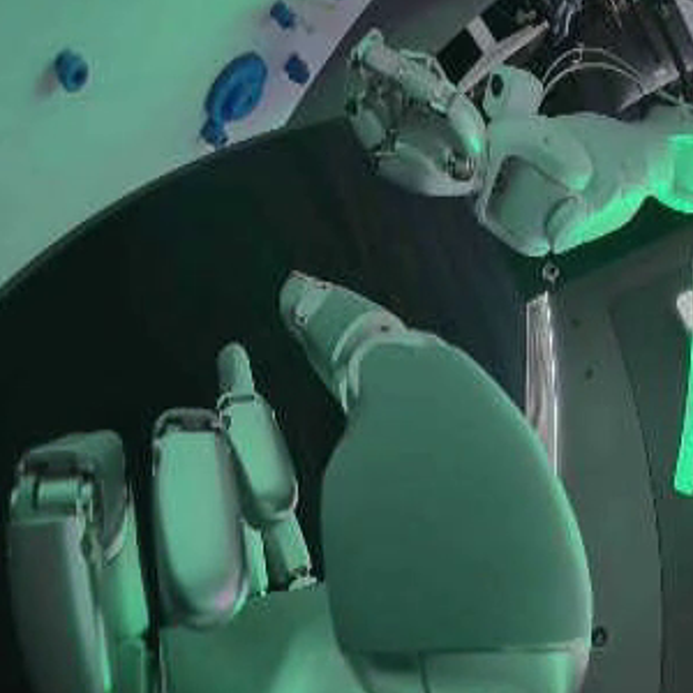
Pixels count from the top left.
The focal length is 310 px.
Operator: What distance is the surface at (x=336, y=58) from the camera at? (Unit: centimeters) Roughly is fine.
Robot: approx. 34 centimeters
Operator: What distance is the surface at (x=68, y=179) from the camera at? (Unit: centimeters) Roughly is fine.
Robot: approx. 15 centimeters
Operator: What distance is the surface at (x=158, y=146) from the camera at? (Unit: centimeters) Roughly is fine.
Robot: approx. 22 centimeters
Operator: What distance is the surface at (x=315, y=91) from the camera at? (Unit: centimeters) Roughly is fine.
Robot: approx. 38 centimeters
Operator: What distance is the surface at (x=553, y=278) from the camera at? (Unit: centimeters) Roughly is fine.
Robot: approx. 232 centimeters
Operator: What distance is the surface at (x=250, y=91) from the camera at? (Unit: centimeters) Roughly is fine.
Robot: approx. 24 centimeters
